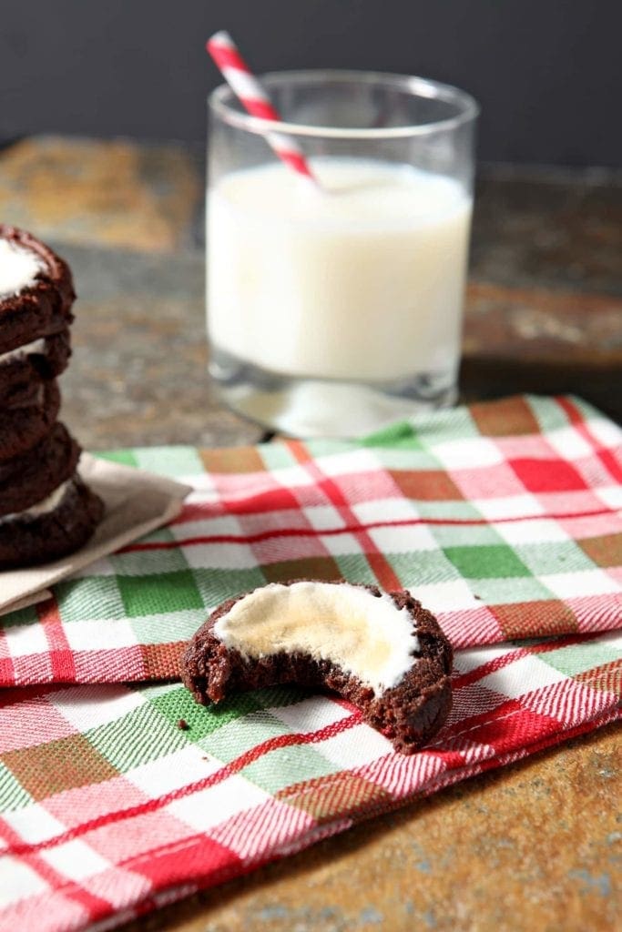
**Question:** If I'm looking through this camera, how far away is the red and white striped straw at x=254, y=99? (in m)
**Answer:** 0.571

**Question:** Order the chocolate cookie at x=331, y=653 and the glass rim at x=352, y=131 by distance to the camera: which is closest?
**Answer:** chocolate cookie

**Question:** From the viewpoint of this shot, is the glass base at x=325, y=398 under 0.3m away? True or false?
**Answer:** false

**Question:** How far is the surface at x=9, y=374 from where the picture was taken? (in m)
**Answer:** 0.470

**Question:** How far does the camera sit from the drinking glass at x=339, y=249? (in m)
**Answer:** 0.557

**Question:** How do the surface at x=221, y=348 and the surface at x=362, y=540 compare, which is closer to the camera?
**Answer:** surface at x=362, y=540

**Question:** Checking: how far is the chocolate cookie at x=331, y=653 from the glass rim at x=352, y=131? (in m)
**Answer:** 0.169

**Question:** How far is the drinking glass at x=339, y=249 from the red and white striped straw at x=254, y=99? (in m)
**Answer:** 0.053

